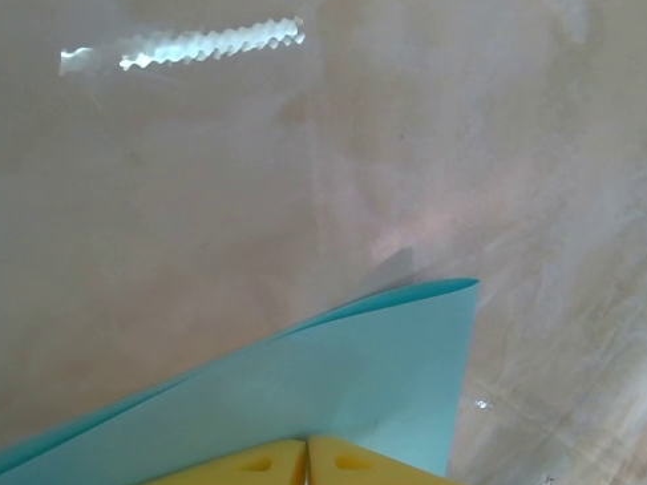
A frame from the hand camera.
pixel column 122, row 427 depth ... 6.6 cm
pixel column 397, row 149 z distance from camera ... 7.8 cm
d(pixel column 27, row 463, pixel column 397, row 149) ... 6.4 cm
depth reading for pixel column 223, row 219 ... 6.5 cm
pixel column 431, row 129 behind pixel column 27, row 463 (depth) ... 2.2 cm
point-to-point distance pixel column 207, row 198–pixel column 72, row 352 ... 2.4 cm
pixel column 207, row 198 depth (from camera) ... 6.2 cm
